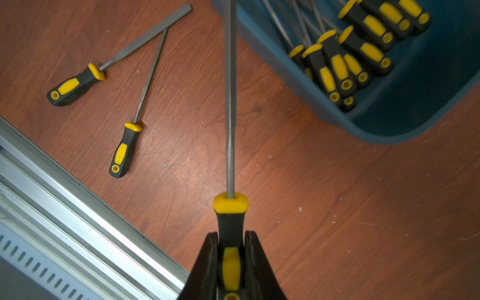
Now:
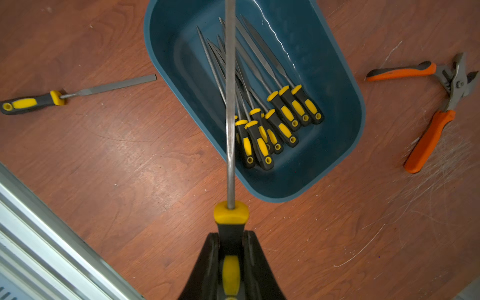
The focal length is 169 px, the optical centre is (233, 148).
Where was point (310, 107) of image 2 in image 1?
[409, 7]
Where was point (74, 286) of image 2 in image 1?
[142, 285]
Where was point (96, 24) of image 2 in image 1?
out of view
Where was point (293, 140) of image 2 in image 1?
[386, 64]
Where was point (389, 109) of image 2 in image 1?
out of view
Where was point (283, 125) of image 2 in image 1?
[369, 45]
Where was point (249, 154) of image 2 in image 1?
[331, 90]
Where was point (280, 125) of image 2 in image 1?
[364, 46]
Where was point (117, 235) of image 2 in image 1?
[176, 224]
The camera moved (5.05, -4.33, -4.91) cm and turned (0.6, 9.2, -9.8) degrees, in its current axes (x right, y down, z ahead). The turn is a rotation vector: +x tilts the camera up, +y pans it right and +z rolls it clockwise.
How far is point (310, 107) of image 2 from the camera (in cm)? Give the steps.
Match in image 1: (409, 7)
Lens distortion: small, but non-square pixels can throw off triangulation
Estimated depth ≈ 23.6 cm
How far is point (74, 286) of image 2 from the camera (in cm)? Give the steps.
Match in image 1: (142, 285)
Lens distortion: small, but non-square pixels can throw off triangulation
Estimated depth ≈ 25.1 cm
